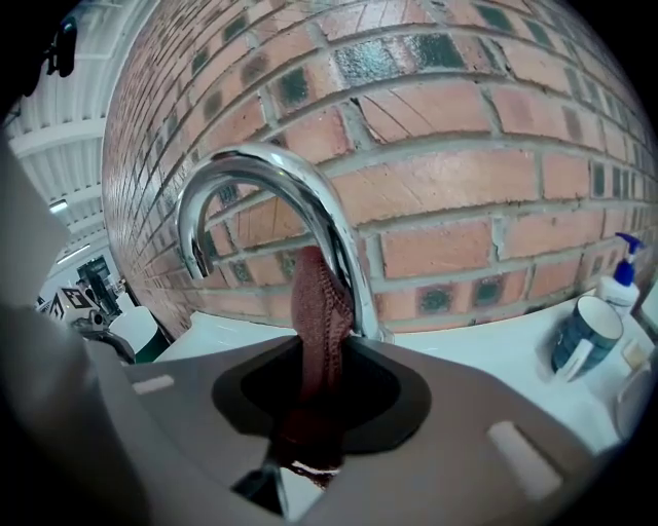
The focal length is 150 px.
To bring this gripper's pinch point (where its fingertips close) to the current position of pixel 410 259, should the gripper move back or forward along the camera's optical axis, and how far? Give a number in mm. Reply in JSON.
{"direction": "forward", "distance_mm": 37}

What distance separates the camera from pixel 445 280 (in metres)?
0.140

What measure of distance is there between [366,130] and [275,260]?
0.174 metres

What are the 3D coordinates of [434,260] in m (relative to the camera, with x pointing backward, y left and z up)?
(-0.136, -0.105, 0.000)

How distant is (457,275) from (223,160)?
0.210 metres

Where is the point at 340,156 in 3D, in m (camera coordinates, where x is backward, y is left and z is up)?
(-0.123, -0.011, 0.093)

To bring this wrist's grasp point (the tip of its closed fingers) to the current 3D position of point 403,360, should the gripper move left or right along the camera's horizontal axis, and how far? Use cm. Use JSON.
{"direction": "right", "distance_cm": 4.5}

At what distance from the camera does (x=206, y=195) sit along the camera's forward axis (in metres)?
0.078

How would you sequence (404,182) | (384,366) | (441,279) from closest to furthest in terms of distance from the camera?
(384,366) → (404,182) → (441,279)

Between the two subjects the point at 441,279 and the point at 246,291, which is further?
the point at 246,291

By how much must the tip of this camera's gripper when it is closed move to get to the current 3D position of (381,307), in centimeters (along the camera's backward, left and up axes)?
(-7.1, -7.2, -0.4)

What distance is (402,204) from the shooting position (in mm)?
125

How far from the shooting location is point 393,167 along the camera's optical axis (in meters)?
0.115

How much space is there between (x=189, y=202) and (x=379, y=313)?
8.43 inches

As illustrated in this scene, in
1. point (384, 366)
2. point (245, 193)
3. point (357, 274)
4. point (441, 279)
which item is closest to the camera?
point (384, 366)

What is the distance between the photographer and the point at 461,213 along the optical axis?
4.36 inches

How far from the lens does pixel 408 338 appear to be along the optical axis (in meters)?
0.177

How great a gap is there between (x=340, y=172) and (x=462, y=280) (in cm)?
16.6

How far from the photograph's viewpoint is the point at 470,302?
0.453 ft

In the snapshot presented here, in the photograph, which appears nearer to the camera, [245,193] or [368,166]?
[368,166]

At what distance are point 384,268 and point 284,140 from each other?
0.545ft

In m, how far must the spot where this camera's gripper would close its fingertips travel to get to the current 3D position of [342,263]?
0.054

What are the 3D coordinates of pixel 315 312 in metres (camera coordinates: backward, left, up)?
(-0.094, 0.008, -0.033)

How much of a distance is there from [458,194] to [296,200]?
0.136 metres

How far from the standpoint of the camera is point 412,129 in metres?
0.096

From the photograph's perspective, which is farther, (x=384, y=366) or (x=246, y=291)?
(x=246, y=291)

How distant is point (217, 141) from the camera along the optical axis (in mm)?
145
